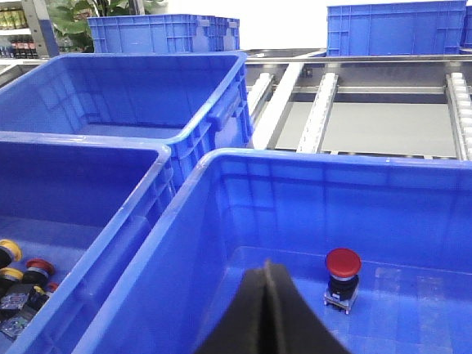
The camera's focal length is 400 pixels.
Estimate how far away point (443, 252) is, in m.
0.49
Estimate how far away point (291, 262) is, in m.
0.55
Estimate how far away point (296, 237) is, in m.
0.54
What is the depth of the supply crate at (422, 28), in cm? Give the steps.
Actual span ≈ 41.7 cm
Opposite edges: (328, 29), (462, 26)
Span in the image = √((462 − 328)² + (29 − 26)²) = 134 px
Depth = focal length × actual span ÷ span in the image = 400 × 41.7 ÷ 134 = 124.5 cm
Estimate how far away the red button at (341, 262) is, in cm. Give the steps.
Actual span ≈ 3.8 cm
Opposite edges: (325, 262), (361, 262)
Span in the image = 361 − 325 = 36 px
Depth = focal length × actual span ÷ span in the image = 400 × 3.8 ÷ 36 = 42.2 cm
